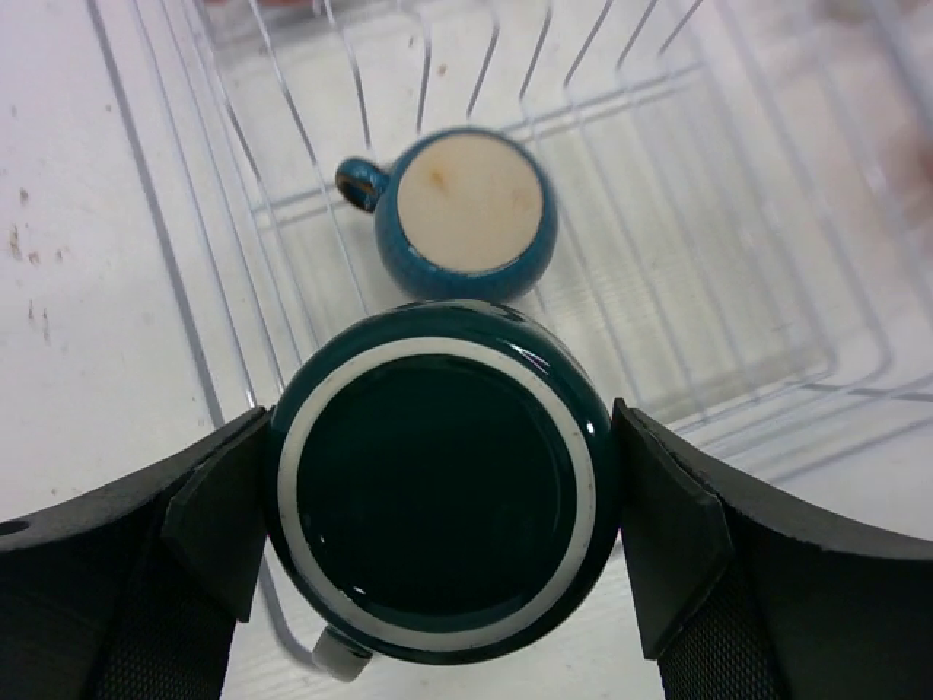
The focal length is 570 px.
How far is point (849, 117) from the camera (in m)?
0.349
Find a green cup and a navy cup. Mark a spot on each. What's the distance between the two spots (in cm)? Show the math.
Green cup: pixel (438, 481), depth ~ 11.9 cm
Navy cup: pixel (467, 212), depth ~ 23.8 cm
Difference in the image plane ~ 8.6 cm
Depth difference = 23.8 - 11.9 = 11.9 cm
Total distance = sqrt(difference in the image plane**2 + depth difference**2) = sqrt(8.6**2 + 11.9**2) = 14.7 cm
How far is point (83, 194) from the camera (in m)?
0.327
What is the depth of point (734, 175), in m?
0.340
